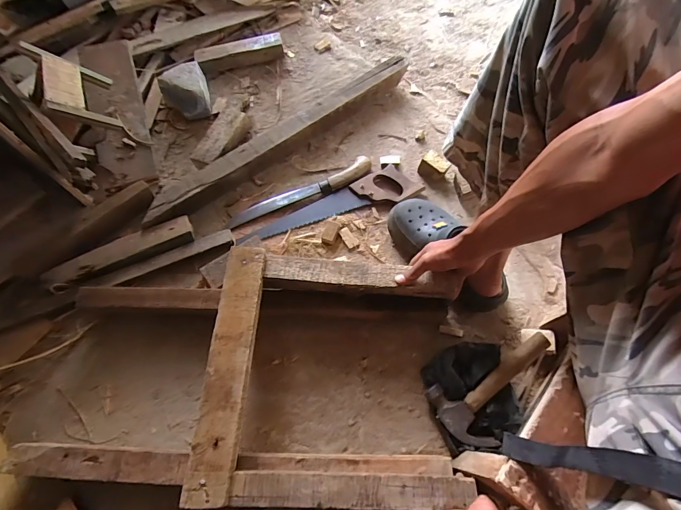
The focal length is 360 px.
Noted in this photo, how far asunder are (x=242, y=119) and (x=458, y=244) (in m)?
0.59

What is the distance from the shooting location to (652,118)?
265 mm

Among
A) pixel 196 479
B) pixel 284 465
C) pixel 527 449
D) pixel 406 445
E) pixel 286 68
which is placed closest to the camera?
pixel 527 449

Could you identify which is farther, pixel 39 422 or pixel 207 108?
pixel 207 108

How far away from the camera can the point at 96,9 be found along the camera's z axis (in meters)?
0.96

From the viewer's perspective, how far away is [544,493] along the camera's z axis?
1.284 ft

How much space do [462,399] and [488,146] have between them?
1.309 ft

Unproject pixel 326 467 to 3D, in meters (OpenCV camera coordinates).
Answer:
(-0.020, 0.311, 0.534)

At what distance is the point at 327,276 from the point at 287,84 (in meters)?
0.63

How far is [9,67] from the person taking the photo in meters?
0.89

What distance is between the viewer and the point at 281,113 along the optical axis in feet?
3.06

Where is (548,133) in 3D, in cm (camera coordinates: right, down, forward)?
(22.2, -13.0, 38.8)

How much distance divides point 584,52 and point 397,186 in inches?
19.27

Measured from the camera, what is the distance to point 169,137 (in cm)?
89.1

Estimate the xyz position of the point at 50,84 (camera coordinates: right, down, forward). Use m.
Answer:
(-0.569, -0.335, 0.715)

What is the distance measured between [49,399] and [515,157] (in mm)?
862

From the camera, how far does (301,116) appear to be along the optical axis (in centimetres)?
85.1

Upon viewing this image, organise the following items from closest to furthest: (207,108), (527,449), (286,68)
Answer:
(527,449), (207,108), (286,68)

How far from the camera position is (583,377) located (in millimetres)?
392

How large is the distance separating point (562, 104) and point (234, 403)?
0.54 m

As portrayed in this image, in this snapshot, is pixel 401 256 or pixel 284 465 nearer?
pixel 284 465

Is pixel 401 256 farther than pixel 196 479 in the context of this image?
Yes

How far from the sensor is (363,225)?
0.79m
